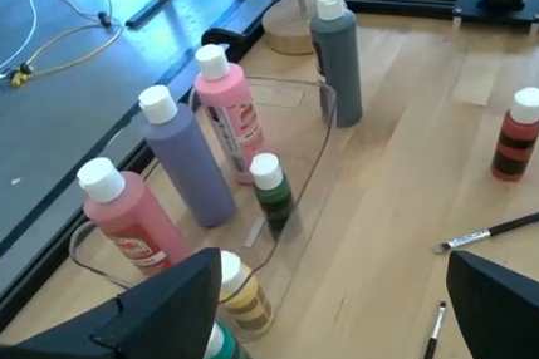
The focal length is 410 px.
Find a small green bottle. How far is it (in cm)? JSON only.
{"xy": [273, 190], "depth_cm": 36.8}
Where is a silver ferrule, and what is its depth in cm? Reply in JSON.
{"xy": [471, 236], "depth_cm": 39.0}
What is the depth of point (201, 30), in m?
2.519
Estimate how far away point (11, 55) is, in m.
2.680
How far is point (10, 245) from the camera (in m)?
1.628
